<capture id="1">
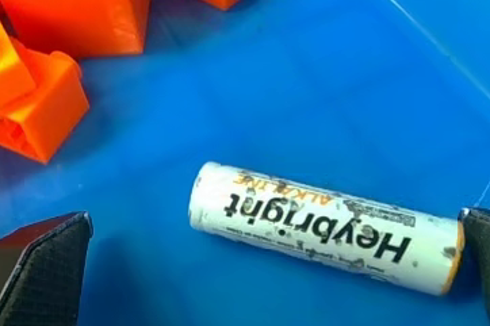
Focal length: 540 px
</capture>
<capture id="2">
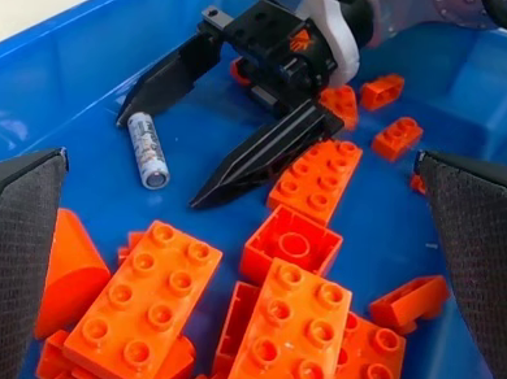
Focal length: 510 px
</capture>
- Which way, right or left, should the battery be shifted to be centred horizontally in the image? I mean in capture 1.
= left
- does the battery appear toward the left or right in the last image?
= left
